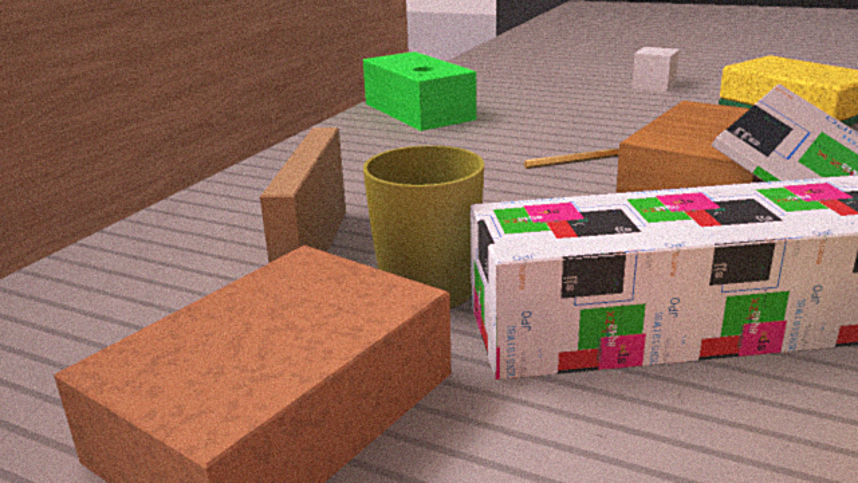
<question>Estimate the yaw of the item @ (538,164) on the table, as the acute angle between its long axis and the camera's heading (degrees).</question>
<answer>About 75°</answer>
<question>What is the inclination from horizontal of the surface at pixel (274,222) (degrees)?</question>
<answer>About 90°</answer>
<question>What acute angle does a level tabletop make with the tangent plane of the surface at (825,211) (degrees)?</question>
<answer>About 0°</answer>
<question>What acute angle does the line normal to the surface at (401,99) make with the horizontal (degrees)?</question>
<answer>About 0°</answer>
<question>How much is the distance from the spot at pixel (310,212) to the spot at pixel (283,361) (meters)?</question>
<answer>About 0.12 meters</answer>
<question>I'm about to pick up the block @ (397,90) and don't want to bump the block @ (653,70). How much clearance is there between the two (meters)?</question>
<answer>About 0.16 meters</answer>
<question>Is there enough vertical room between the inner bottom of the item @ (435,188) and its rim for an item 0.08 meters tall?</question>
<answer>No</answer>
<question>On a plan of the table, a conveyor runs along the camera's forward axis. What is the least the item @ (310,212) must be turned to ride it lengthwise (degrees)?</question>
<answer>About 6°</answer>
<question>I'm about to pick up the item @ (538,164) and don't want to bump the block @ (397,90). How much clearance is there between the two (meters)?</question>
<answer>About 0.11 meters</answer>
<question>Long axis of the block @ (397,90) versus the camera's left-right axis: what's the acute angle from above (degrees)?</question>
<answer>About 60°</answer>
